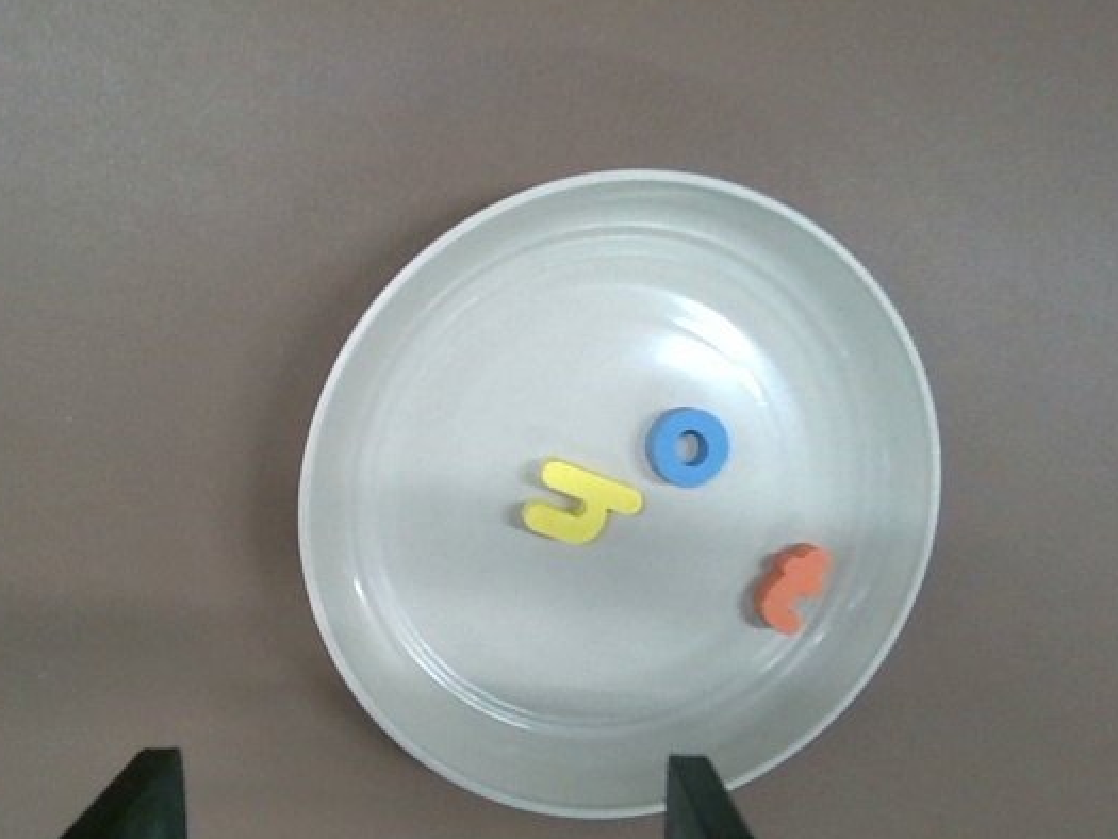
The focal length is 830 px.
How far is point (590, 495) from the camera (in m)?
0.261
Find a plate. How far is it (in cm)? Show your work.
Pixel: (535, 663)
Edges: (309, 592), (929, 391)
Size in the image = sqrt((929 - 309)**2 + (592 - 391)**2) = 652 px
True size ~ 19.7 cm
Depth = focal length * true size / size in the image = 830 * 19.7 / 652 = 25.1 cm
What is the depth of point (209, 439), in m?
0.252
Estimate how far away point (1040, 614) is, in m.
0.303
